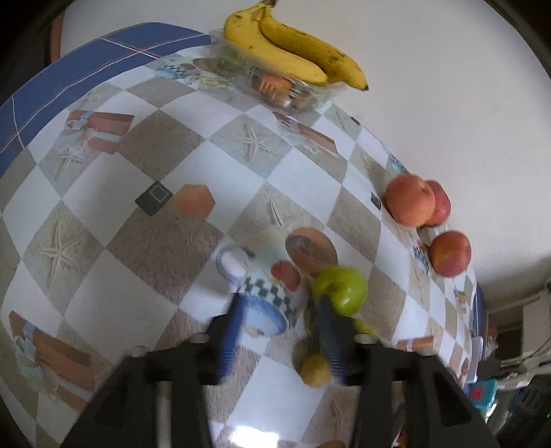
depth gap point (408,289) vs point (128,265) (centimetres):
10.3
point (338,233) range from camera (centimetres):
19.5
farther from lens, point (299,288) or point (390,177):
point (390,177)
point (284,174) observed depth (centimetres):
19.0
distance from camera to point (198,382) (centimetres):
5.0
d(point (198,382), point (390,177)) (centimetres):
35.3
